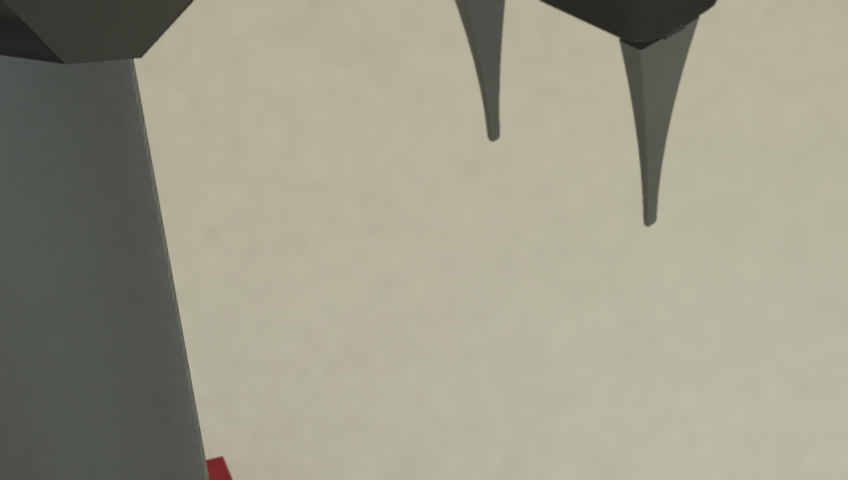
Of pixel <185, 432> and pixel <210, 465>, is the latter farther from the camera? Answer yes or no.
yes
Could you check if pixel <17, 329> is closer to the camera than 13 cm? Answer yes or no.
no
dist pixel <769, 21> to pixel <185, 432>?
approximately 93.1 cm
